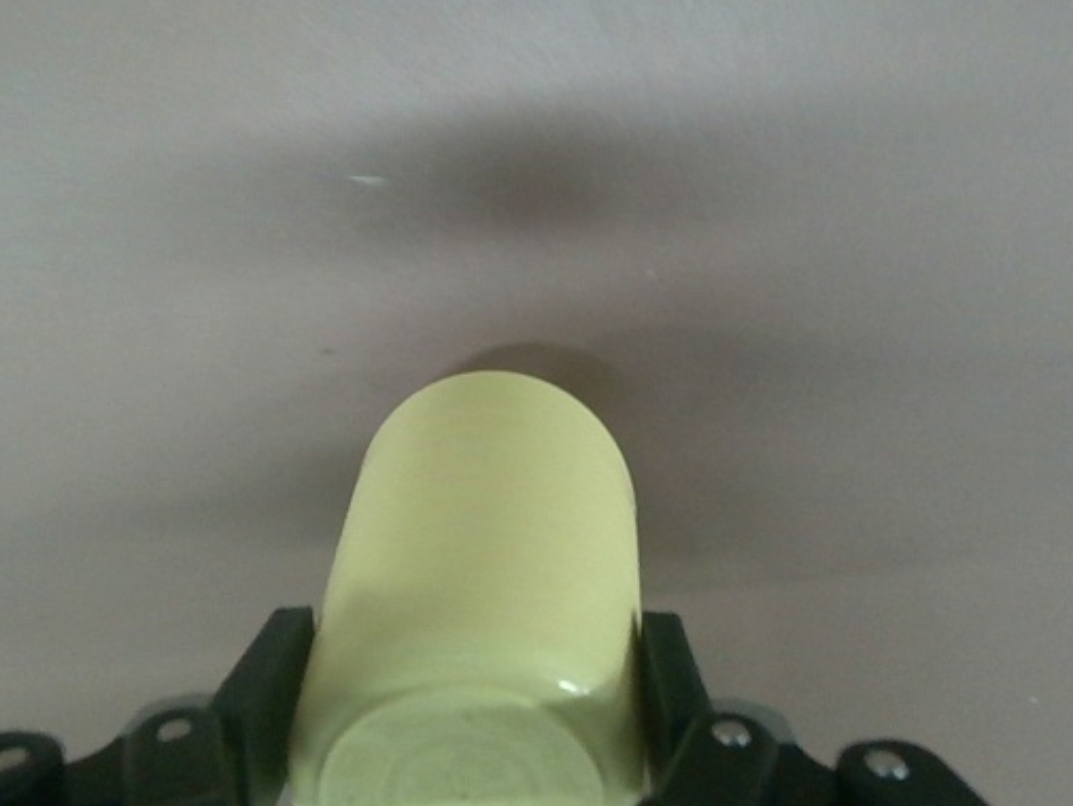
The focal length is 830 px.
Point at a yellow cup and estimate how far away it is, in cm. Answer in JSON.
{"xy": [468, 721], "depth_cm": 12.9}
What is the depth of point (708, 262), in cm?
22.0
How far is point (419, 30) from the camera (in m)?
0.208
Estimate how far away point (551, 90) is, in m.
0.210
